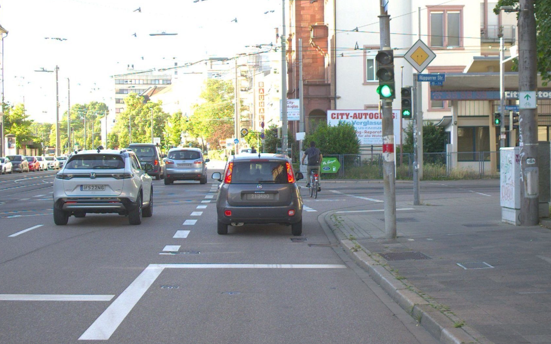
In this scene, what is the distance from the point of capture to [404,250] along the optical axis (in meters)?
16.7

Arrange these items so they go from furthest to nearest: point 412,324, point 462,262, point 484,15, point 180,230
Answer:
point 484,15 → point 180,230 → point 462,262 → point 412,324

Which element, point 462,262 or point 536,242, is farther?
point 536,242

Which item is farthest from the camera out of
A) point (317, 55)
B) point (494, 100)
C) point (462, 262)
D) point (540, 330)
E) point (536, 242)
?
point (317, 55)

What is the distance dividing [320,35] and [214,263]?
62.8 m

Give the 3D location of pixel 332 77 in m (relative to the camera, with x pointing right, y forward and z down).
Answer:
(3.96, 77.82, -6.55)

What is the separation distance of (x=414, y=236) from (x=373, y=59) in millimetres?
54007

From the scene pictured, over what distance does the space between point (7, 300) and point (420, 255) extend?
6.61 metres

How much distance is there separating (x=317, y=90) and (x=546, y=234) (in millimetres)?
54827

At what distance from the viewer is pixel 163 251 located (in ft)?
58.4

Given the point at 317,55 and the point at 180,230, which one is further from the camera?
the point at 317,55

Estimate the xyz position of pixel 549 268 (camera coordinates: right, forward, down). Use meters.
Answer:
(3.32, 13.60, 1.17)

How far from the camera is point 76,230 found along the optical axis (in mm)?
21621

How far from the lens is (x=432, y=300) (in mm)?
11185

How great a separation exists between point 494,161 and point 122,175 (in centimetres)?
4527

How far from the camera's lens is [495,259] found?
14957 mm

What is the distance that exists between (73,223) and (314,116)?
4487 centimetres

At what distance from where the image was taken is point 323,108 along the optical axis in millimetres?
72717

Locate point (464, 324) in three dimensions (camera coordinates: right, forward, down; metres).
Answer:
(1.60, 9.46, 1.29)

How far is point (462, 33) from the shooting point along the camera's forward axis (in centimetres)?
7208

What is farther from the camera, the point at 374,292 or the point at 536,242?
the point at 536,242

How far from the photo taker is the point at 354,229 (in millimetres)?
21490

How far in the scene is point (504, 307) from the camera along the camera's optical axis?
10390mm
